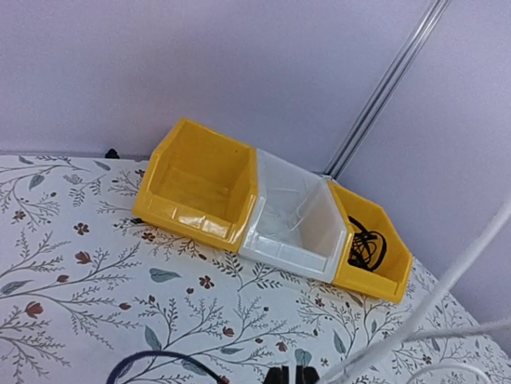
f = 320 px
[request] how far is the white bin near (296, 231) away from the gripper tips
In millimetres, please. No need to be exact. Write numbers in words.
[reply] three hundred eighty-three millimetres
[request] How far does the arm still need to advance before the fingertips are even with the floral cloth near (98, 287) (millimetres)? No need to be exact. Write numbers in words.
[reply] one hundred twenty-six millimetres
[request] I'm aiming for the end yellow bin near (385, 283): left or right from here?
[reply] right
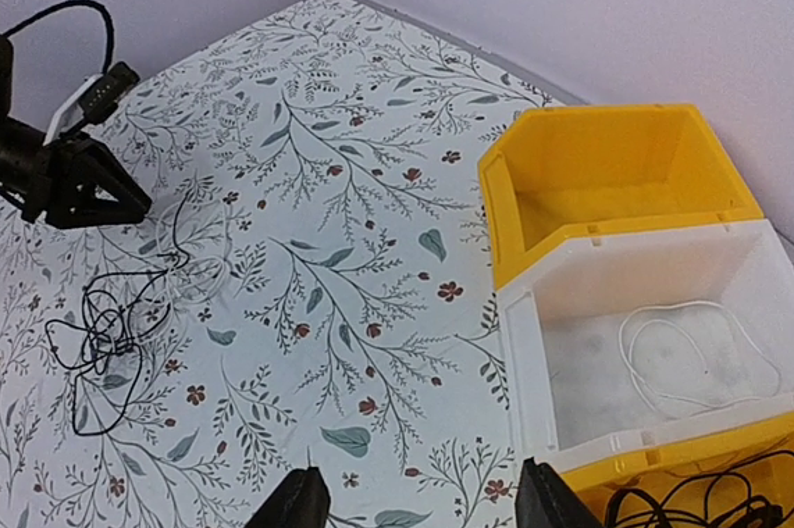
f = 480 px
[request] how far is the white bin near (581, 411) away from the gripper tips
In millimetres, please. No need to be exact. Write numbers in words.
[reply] two hundred seven millimetres
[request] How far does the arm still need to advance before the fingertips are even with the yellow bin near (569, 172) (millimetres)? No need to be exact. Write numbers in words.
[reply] two hundred eighty-eight millimetres
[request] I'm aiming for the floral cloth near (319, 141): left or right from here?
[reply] left
